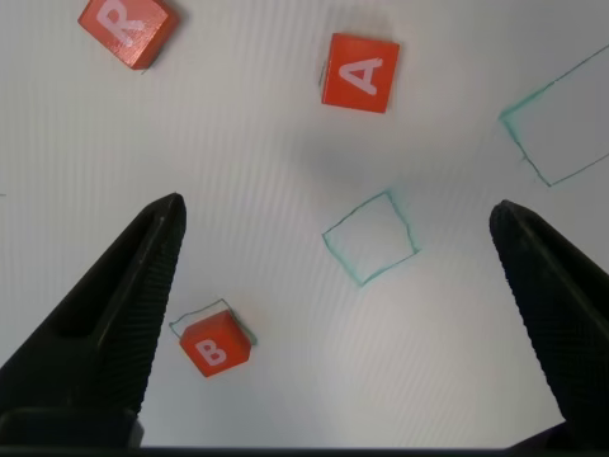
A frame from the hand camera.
<question>Estimate depth: the block at <362, 72>.</question>
<answer>7.0 inches</answer>
<question>Who's closer to the camera, the point at <424, 354> or the point at <184, 24>?</question>
<answer>the point at <184, 24></answer>
<question>I'm wondering how far the point at <142, 130> is from the block at <362, 72>.</question>
<answer>4.4 inches</answer>
<question>Report the depth difference of the point at <348, 430> with respect to the point at <580, 246>.</question>
<answer>2.2 inches</answer>
<question>The point at <261, 290> or the point at <142, 130>: which one is nearer the camera?</question>
<answer>the point at <142, 130></answer>
<question>What's the distance from my viewpoint to the table at <286, 151>?</question>
<answer>8.1 inches</answer>
<question>Please estimate how far the table at <286, 151> lies from the empty green rectangle at <372, 238>.</question>
<answer>2.6 inches</answer>
<question>Report the depth value at the empty green rectangle at <372, 238>.</question>
<answer>8.8 inches</answer>
